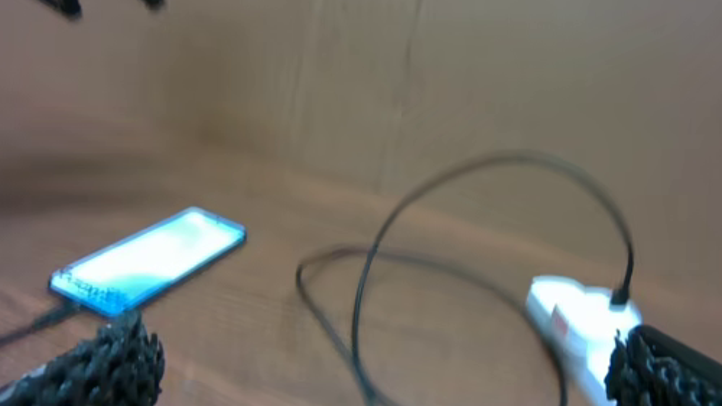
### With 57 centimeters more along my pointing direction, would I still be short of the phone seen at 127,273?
No

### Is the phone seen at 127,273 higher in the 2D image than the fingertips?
Yes

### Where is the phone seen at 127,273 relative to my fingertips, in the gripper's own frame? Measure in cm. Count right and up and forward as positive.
[-22.7, -16.5, 24.6]

